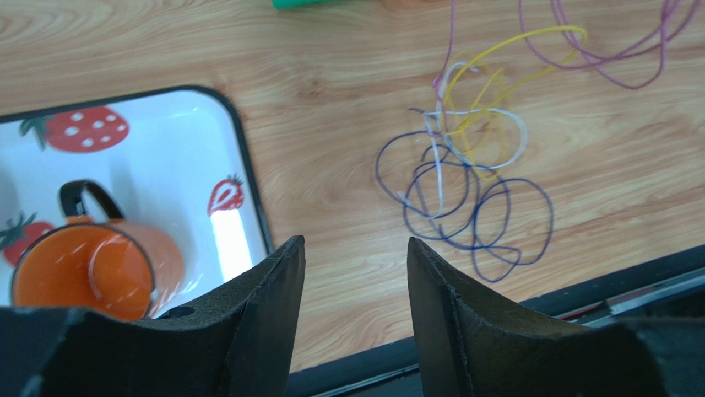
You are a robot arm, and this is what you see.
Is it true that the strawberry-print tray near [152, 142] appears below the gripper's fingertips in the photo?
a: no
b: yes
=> a
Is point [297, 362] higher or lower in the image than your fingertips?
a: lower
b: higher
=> a
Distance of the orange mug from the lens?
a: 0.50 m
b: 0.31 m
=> b
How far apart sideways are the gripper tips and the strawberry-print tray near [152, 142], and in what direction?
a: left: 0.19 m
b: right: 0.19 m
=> a
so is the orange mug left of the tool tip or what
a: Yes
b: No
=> a
